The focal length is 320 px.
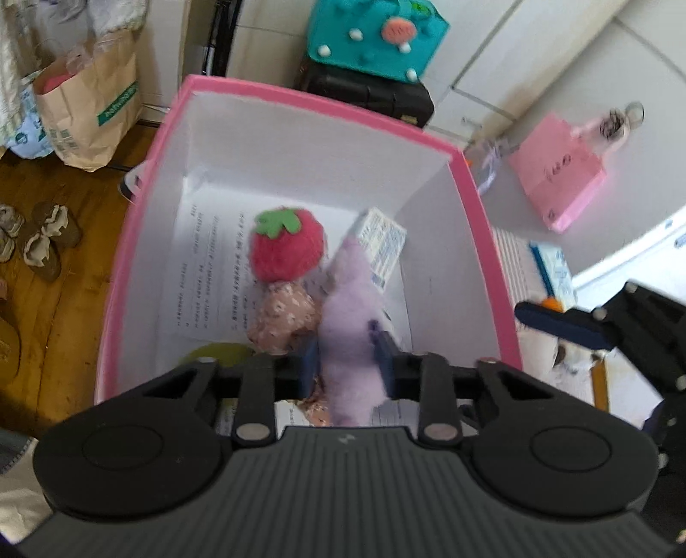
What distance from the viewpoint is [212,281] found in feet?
0.705

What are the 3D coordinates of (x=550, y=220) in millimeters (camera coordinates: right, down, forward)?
(611, -133, 807)

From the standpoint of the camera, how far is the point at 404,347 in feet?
0.835

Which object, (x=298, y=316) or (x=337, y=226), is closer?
(x=298, y=316)

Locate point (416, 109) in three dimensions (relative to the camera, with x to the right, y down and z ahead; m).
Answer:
(0.181, -0.399, 0.738)

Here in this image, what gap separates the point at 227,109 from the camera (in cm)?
18.0

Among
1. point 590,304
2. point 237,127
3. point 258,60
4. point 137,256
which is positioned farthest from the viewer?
point 590,304

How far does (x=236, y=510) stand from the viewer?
3.5 cm

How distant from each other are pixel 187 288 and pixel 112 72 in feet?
2.613

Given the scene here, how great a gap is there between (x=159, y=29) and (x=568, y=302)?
1215mm

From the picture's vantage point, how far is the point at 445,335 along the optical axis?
0.223m

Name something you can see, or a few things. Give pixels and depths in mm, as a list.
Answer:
- pink bag (562, 173): 775 mm
- purple plush doll (348, 326): 161 mm
- pink box (299, 97): 181 mm
- floral fabric toy (282, 315): 160 mm
- brown paper bag (92, 112): 546 mm
- black case (377, 97): 686 mm

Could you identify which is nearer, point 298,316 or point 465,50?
point 298,316

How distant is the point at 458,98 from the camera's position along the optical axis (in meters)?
0.945

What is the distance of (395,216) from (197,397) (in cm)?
26.0

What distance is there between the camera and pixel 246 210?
249 millimetres

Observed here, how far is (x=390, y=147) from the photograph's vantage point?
0.224m

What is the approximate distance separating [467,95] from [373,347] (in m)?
1.068
